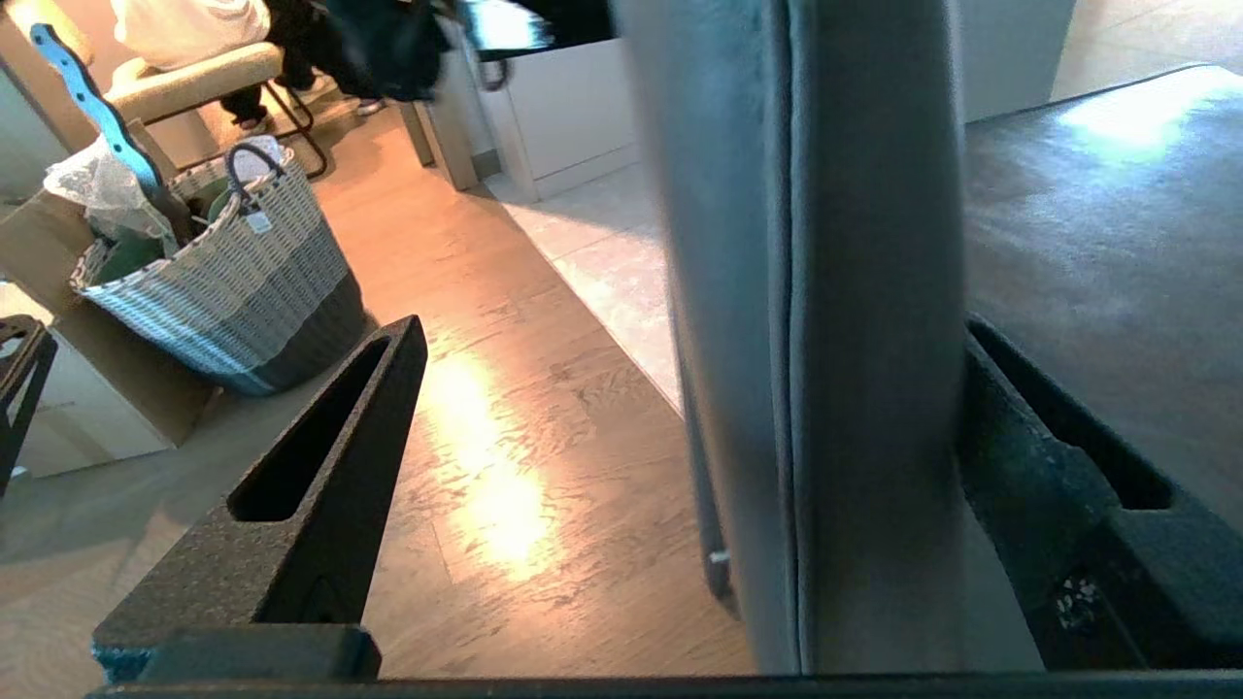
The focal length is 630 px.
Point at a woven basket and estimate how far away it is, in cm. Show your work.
Pixel: (248, 304)
Endpoints: (137, 332), (330, 231)
Size in pixels = √((330 − 137)² + (332 − 231)²) = 218 px
True size ≈ 37.8 cm
Distance = focal length × true size / size in pixels = 630 × 37.8 / 218 = 109.2 cm
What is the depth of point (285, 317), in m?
1.172
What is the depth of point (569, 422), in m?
1.075
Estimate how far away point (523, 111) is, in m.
1.536
